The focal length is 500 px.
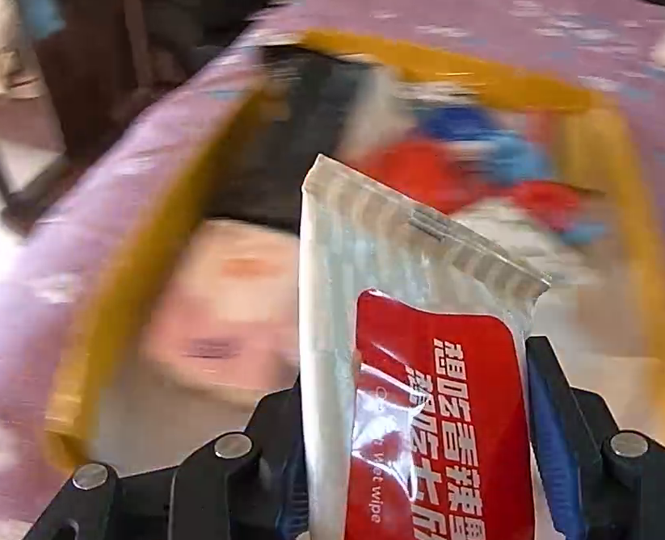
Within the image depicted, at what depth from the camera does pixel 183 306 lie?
7.69 inches

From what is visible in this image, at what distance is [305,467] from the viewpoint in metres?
0.084

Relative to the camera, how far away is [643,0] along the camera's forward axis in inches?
45.38

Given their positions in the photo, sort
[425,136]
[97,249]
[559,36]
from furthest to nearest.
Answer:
[559,36] > [425,136] > [97,249]

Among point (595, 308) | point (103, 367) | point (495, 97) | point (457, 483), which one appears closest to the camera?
point (457, 483)

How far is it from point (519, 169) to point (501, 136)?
27 millimetres

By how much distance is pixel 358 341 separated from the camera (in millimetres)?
99

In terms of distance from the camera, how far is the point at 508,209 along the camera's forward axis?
0.238 meters

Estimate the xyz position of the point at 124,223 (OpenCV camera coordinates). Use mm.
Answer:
(-112, -22, 248)

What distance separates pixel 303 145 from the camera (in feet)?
0.795

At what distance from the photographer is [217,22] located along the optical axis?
1.168 m

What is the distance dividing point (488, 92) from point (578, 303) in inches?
7.42

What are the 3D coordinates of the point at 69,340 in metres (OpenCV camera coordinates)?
(-0.120, 0.033, 0.200)

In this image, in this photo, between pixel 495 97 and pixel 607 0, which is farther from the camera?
pixel 607 0

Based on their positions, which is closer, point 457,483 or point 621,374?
point 457,483

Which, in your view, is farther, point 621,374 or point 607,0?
point 607,0

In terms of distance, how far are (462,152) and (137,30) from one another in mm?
753

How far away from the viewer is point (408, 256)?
0.379 ft

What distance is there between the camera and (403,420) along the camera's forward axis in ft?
0.294

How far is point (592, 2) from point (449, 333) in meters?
0.677

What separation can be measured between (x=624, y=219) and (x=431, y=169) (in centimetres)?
11.4

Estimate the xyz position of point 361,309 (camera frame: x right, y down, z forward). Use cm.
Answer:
(0.6, 0.8, 10.4)

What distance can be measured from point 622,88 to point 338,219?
1.330 feet
